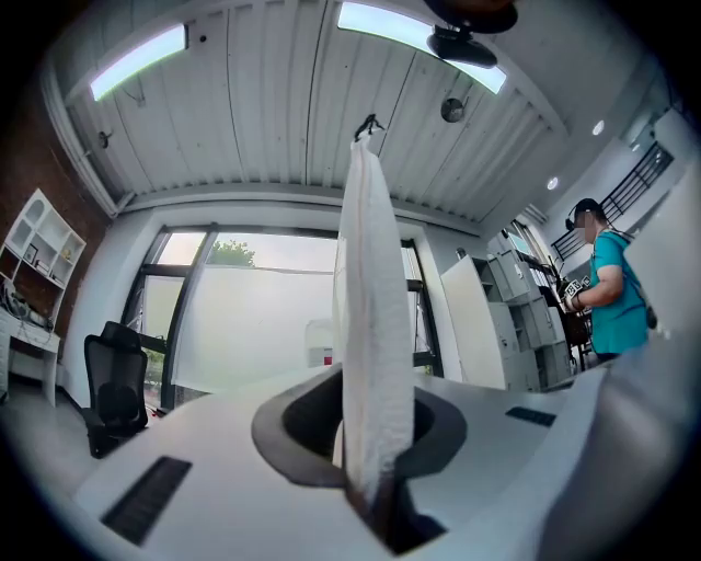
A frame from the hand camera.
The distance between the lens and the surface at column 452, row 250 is 1.84 metres.
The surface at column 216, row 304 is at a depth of 1.35 metres.
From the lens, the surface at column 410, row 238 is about 2.09 metres away.
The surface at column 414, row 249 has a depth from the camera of 2.02 metres.
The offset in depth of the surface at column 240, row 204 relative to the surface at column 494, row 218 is -0.35 metres.
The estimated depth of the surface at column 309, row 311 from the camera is 1.49 metres.
